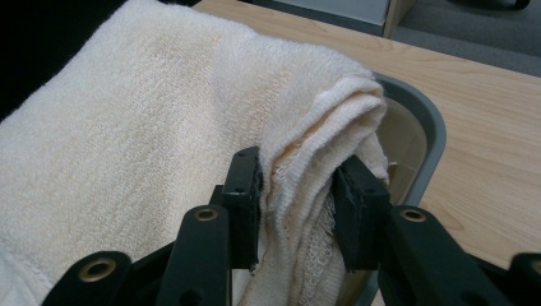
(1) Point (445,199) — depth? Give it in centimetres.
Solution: 20.0
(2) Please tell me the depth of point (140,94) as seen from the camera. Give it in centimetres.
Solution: 10.5
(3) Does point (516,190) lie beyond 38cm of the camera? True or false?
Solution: false
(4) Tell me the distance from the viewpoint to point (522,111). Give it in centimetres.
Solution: 24.0
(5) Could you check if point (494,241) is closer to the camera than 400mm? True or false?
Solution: true
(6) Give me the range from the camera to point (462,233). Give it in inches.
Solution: 7.3
